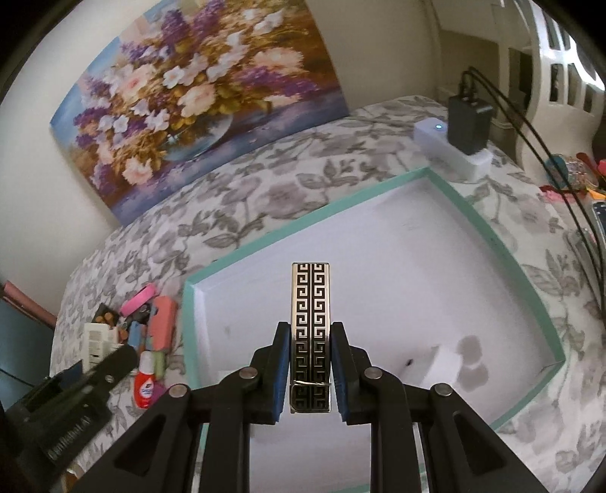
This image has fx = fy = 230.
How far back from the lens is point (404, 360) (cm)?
Roughly 15.5 cm.

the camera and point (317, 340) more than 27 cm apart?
No.

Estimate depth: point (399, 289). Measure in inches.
Roughly 7.2 in.

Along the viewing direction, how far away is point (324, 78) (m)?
Roughly 0.303 m.

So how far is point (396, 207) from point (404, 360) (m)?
Roughly 0.150 m.

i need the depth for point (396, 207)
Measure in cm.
Roughly 22.4 cm.

